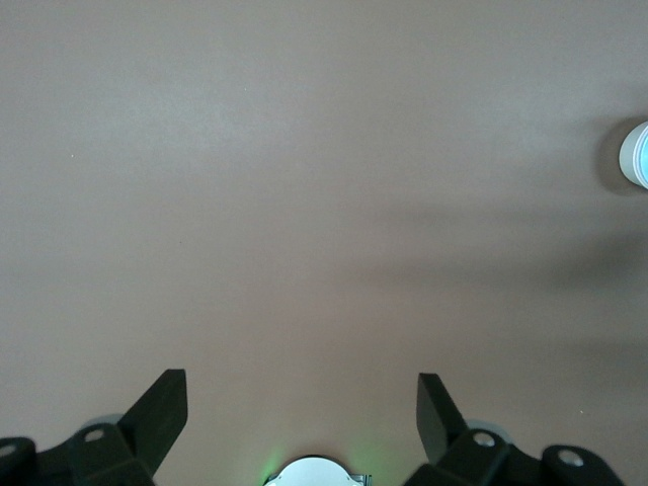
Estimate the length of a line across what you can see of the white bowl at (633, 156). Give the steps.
Physical size ≈ 7.9 cm
Edges: (633, 129), (633, 182)
Size in pixels = 182 - 129 = 53 px
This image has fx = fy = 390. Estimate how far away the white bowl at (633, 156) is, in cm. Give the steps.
Depth = focal length × physical size / size in pixels = 390 × 7.9 / 53 = 58.1 cm
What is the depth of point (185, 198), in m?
0.610
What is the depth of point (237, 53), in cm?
56.5
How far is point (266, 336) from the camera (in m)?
0.660
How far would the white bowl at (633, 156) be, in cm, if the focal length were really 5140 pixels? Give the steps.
Depth = focal length × physical size / size in pixels = 5140 × 7.9 / 53 = 766.2 cm
